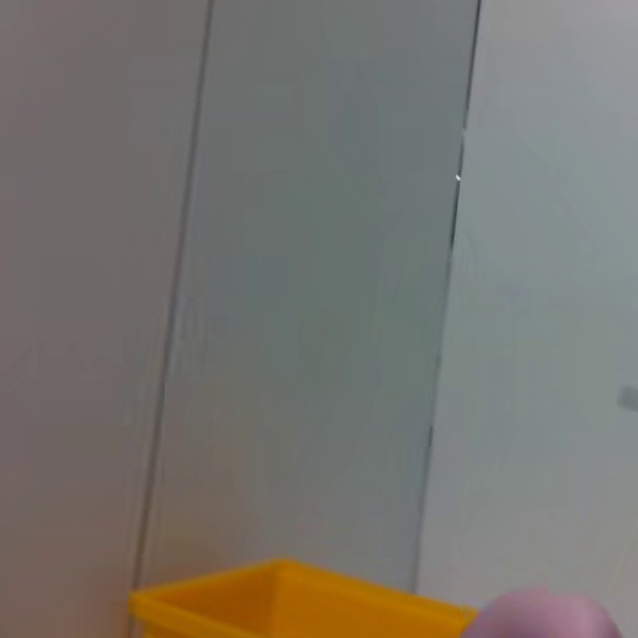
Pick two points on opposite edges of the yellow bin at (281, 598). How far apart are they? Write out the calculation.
Real size ≈ 17.8 cm
Opposite edges: (132, 598), (424, 598)
Size in pixels = 424 - 132 = 292 px
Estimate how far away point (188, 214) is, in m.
0.499
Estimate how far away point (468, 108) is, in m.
0.860
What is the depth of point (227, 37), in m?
0.518
